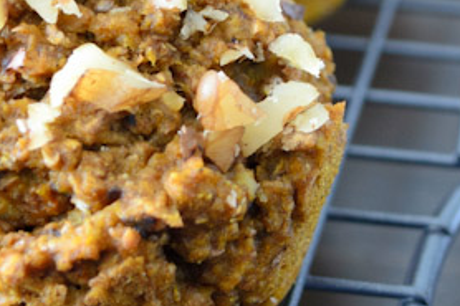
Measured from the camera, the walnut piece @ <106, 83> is 297 mm away.
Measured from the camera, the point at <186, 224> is 296 mm away.
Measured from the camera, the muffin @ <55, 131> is 297 mm away.
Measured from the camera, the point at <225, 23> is 314 mm away.
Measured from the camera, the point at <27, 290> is 292 mm away.
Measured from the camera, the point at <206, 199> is 294 mm away.
